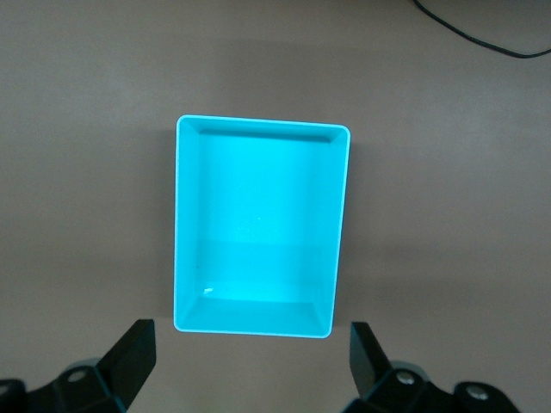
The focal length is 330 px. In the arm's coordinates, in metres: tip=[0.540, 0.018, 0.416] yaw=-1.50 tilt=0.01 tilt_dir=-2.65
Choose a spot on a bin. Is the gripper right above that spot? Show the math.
Bin: at (260, 225)
Where the gripper would land: (267, 213)
Error right in the picture ~ -0.013 m
Error up in the picture ~ -0.021 m
Picture right, in the arm's axes = (cos(yaw), sin(yaw)) = (cos(-1.50), sin(-1.50)) = (0.071, -0.997)
Picture up, in the arm's axes = (-sin(yaw), cos(yaw)) = (0.997, 0.071)
Move = error right * picture right + error up * picture up = -0.013 * (0.071, -0.997) + (-0.021) * (0.997, 0.071) = (-0.022, 0.011) m
Target = tip + move = (0.540, 0.018) + (-0.022, 0.011) = (0.518, 0.029) m
Length of the move = sqrt((-0.022)**2 + 0.011**2) = 0.025 m
Lined up (within 0.02 m)? 0.025 >= 0.02, so no
